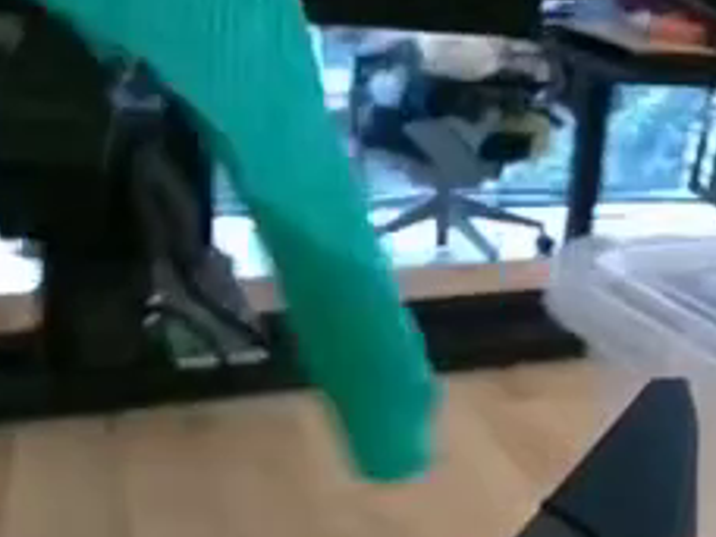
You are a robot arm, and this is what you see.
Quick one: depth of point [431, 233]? 292.8cm
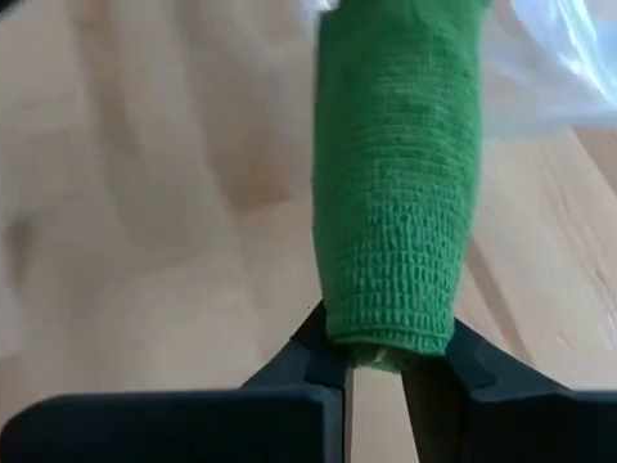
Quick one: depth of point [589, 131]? 20.7cm
